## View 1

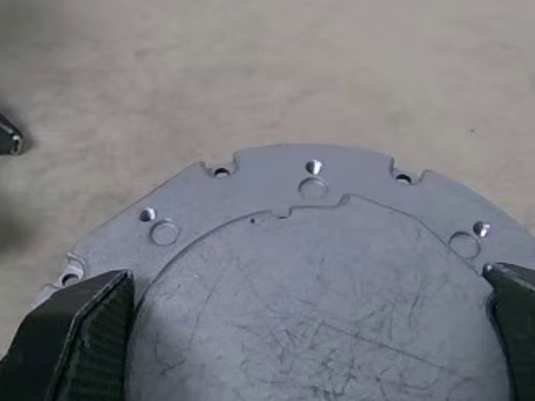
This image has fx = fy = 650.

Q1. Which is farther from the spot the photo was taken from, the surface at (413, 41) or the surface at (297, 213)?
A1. the surface at (413, 41)

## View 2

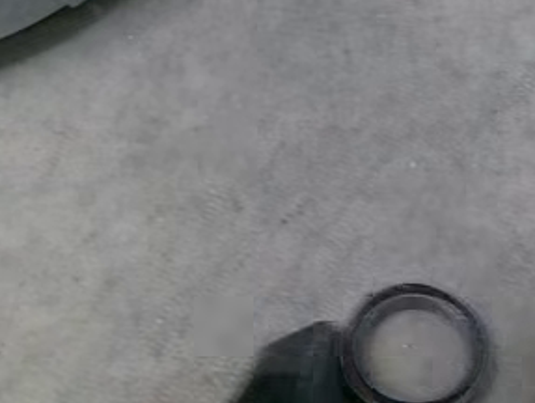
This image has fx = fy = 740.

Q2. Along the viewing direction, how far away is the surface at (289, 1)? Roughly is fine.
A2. about 138 millimetres

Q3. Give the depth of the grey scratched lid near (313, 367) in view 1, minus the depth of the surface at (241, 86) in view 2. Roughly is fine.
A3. -37 millimetres

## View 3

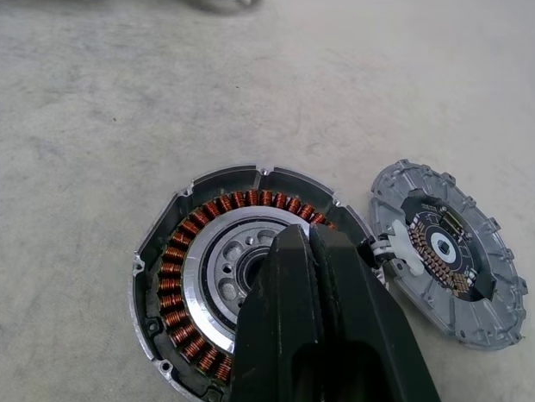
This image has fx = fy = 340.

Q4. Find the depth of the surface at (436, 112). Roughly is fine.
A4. about 240 millimetres

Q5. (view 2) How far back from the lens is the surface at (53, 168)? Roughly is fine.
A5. about 125 millimetres

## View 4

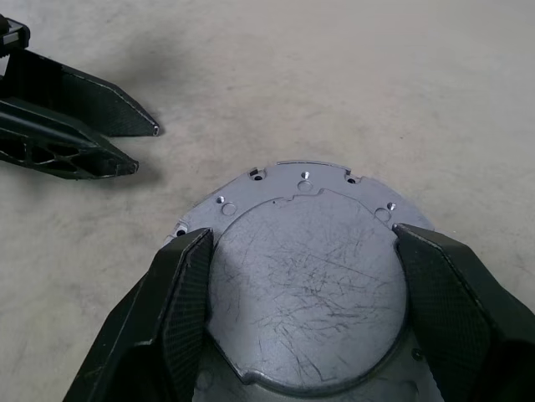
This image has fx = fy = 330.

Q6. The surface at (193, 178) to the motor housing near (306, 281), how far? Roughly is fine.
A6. about 91 millimetres

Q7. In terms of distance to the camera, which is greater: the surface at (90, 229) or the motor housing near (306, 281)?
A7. the surface at (90, 229)

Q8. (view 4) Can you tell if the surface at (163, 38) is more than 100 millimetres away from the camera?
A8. yep

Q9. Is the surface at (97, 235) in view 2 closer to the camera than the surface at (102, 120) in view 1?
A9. yep

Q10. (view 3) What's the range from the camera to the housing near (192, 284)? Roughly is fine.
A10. about 119 millimetres

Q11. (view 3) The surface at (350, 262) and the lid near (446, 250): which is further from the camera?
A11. the lid near (446, 250)

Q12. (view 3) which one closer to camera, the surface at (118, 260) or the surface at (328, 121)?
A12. the surface at (118, 260)

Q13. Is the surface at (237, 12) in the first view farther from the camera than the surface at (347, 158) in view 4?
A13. yep

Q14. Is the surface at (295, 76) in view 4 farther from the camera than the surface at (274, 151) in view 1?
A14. yep

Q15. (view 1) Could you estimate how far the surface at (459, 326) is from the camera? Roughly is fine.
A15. about 97 millimetres

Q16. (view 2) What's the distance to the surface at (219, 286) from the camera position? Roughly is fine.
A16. about 111 millimetres

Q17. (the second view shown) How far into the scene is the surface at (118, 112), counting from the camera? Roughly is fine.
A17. about 129 millimetres

